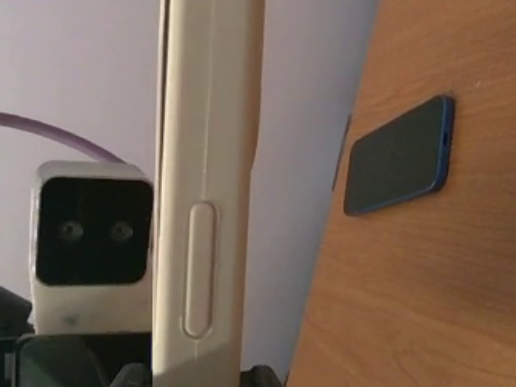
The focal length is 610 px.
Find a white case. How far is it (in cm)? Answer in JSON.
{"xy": [211, 33], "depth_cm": 7.8}
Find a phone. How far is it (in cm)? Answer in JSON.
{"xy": [399, 162], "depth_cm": 45.4}
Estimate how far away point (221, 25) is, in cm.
7.8
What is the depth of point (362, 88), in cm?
58.9
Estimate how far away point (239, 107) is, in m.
0.079
